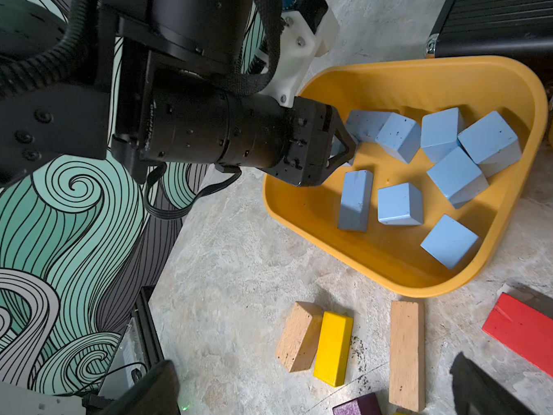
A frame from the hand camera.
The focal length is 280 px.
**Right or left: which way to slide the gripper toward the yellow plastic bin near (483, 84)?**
right

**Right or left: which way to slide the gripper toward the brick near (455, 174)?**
right

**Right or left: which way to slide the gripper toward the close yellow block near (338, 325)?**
right

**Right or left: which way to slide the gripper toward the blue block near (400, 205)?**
right

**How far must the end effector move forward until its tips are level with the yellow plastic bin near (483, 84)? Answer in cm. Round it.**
16 cm

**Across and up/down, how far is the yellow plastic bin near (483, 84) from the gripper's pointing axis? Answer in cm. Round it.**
right by 13 cm, then up by 8 cm

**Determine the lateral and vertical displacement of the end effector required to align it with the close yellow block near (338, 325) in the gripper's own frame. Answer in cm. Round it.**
right by 3 cm, then down by 12 cm

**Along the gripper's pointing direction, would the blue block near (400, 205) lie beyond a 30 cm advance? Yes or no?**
no

